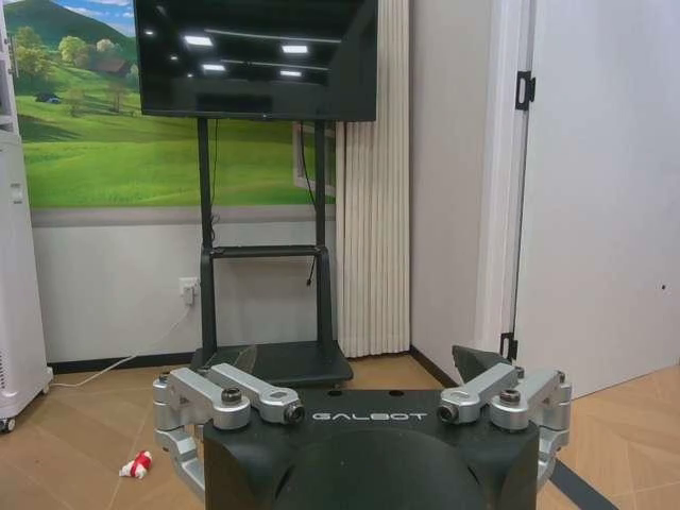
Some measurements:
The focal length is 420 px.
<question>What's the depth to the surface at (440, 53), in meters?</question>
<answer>Roughly 1.72 meters from the viewpoint.</answer>
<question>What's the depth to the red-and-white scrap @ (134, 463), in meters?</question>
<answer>Roughly 1.25 meters from the viewpoint.</answer>
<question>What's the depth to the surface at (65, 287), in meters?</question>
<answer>Roughly 1.88 meters from the viewpoint.</answer>
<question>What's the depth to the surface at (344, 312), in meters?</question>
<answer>Roughly 2.04 meters from the viewpoint.</answer>
